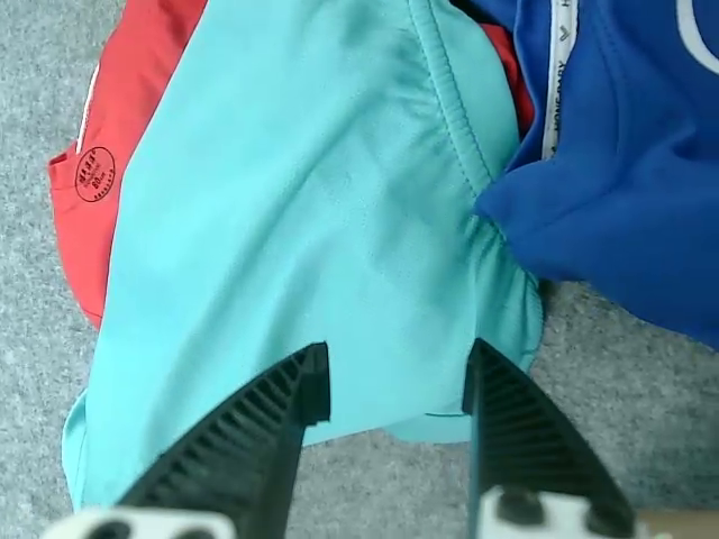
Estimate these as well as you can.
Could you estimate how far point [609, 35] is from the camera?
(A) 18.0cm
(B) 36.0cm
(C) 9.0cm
A
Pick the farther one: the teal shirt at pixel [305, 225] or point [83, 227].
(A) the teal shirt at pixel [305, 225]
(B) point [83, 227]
B
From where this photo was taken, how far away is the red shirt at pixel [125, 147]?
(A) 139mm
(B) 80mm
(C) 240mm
C
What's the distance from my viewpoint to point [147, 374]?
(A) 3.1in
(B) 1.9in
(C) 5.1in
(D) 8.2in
D
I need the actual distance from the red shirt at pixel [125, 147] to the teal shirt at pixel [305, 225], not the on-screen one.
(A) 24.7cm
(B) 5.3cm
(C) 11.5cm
C
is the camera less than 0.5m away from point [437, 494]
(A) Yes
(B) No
A
